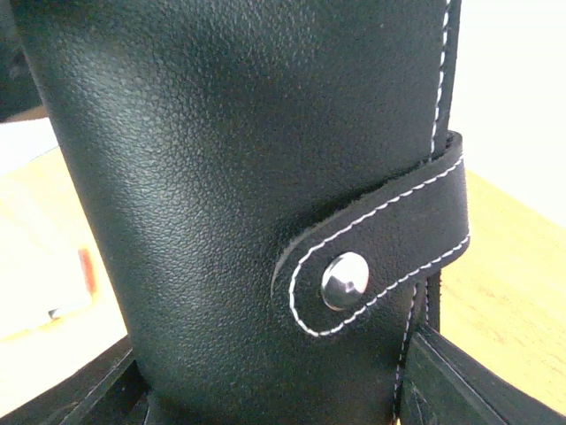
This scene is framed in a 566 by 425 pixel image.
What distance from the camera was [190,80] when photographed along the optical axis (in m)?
0.05

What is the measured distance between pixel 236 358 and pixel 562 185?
0.58 meters

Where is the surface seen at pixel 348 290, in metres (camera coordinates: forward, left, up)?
(0.063, -0.012, -0.015)

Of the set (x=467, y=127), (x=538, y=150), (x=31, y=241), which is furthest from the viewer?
(x=467, y=127)

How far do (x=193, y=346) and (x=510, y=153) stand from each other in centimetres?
58.1

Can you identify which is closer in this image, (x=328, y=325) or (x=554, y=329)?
(x=328, y=325)

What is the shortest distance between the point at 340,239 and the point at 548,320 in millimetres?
509

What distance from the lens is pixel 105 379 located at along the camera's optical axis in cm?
6.0

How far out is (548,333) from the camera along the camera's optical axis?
16.52 inches

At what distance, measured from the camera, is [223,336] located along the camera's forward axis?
0.06 m

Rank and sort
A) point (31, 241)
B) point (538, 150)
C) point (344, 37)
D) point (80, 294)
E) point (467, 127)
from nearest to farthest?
point (344, 37), point (80, 294), point (31, 241), point (538, 150), point (467, 127)

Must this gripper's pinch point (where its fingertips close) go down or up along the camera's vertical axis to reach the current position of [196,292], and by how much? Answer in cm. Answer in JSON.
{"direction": "up", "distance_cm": 2.0}

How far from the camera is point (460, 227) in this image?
0.07m

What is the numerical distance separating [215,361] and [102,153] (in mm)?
40

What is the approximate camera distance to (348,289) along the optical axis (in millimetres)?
63

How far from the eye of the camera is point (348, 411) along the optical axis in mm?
76

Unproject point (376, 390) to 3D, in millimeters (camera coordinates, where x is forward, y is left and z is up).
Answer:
(78, -22, -41)

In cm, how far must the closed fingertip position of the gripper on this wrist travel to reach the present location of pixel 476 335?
41.2

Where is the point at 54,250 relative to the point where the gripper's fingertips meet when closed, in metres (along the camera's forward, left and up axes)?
(0.344, 0.289, -0.017)

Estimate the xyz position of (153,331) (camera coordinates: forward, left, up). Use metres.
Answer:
(0.061, 0.022, -0.021)

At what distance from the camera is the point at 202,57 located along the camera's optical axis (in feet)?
0.15

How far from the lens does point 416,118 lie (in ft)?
0.21

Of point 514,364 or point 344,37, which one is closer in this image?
point 344,37

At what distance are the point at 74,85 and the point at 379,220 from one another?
5.2 cm

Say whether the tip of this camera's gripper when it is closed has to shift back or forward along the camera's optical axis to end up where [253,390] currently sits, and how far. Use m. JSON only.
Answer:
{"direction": "back", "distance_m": 0.030}
